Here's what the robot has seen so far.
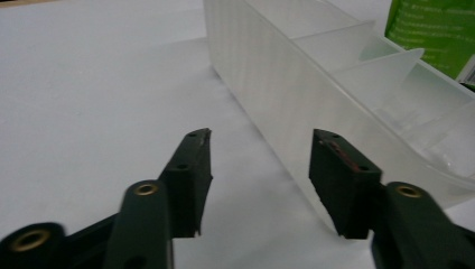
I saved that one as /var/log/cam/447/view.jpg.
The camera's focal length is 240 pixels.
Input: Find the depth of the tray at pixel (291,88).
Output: 13.8 centimeters.
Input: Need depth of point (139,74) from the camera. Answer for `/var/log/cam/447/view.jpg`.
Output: 23.7 centimeters.
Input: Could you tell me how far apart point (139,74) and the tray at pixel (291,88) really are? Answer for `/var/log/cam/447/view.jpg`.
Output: 16.4 centimeters.
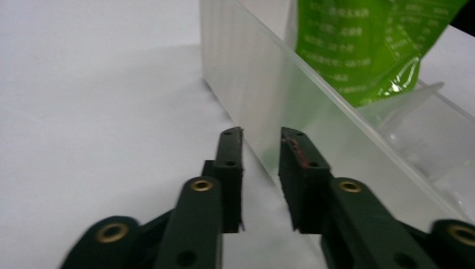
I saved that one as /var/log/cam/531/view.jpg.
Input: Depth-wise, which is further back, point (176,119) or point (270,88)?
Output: Point (176,119).
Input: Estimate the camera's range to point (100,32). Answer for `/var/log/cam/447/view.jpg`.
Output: 27.9 centimeters.
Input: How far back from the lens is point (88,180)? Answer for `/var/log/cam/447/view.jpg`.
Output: 16.2 centimeters.
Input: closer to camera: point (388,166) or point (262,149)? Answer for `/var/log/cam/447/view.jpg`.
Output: Point (388,166).
